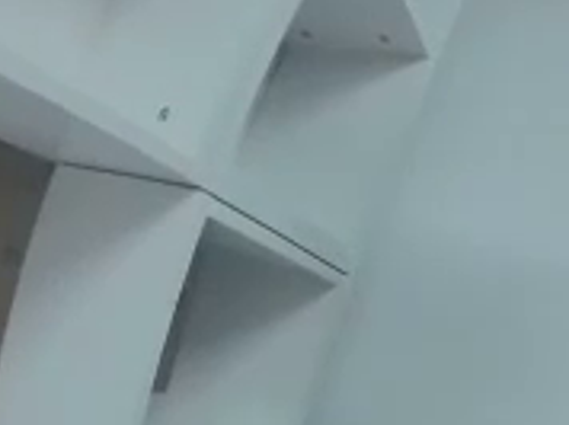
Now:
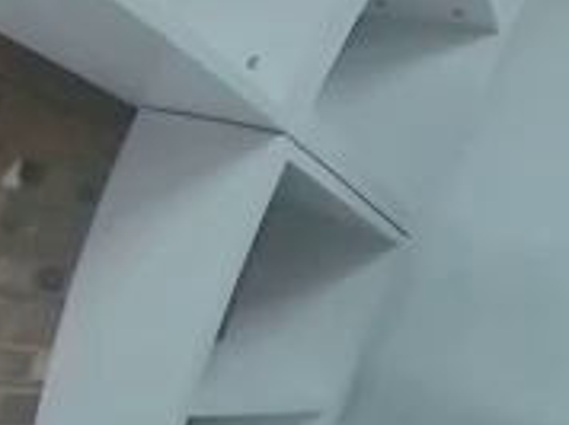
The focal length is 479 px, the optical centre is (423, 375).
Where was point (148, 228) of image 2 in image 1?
[72, 293]
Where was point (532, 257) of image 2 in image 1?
[476, 284]
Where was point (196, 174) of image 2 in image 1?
[116, 234]
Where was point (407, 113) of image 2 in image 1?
[338, 147]
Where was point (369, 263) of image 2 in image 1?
[309, 304]
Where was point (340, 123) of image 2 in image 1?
[266, 163]
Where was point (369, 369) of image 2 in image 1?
[320, 408]
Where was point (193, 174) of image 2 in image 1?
[113, 234]
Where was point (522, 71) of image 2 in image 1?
[455, 95]
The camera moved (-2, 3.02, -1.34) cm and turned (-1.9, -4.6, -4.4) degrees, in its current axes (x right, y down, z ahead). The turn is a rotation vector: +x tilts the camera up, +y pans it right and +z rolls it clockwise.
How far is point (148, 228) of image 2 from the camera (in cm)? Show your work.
Same point in image 1: (72, 293)
Lens distortion: too large to triangulate
Estimated depth ~ 42.7 cm
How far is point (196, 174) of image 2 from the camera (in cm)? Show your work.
Same point in image 1: (116, 234)
Lens distortion: too large to triangulate
Estimated depth ~ 40.8 cm
